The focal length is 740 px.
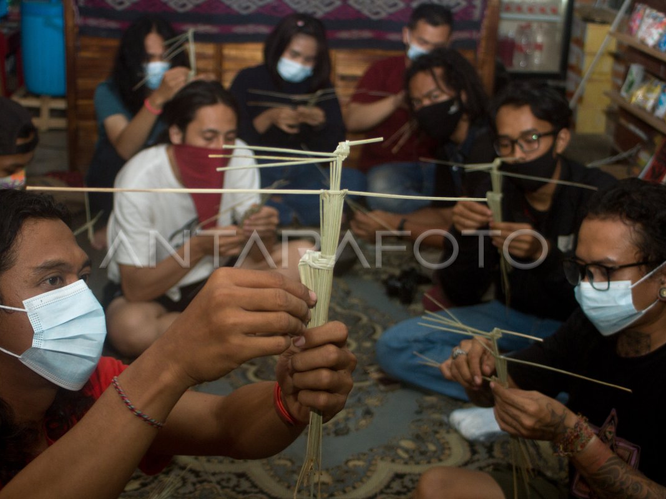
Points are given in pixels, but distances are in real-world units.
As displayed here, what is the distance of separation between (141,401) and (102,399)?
0.23 ft

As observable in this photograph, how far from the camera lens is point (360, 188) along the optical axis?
4420 mm

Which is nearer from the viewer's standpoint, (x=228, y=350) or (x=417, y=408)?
(x=228, y=350)

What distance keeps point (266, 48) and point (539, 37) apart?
3148 millimetres

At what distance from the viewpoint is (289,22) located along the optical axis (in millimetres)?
4177

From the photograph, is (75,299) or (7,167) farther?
(7,167)

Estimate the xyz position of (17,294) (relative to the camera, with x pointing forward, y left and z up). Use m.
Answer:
(1.37, 0.59, -0.08)

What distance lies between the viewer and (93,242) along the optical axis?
389cm

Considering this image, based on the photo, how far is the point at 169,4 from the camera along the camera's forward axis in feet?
16.6

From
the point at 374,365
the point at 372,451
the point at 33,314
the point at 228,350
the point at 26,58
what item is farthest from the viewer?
the point at 26,58

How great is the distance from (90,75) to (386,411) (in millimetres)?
3448

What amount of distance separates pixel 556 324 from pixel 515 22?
165 inches

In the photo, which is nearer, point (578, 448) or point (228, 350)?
point (228, 350)

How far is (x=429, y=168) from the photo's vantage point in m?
4.21

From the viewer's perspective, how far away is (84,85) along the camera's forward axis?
5130 mm

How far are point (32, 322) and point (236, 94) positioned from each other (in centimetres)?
312

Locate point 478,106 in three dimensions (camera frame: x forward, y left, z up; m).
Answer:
(3.82, -0.75, 0.73)

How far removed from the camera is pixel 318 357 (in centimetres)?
133

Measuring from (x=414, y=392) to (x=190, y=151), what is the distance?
4.36 ft

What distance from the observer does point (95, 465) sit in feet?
3.81

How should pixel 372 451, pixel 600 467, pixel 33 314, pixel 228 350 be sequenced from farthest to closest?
pixel 372 451, pixel 600 467, pixel 33 314, pixel 228 350

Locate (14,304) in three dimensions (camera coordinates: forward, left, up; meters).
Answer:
(1.37, 0.59, -0.10)

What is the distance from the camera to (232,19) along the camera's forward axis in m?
5.12
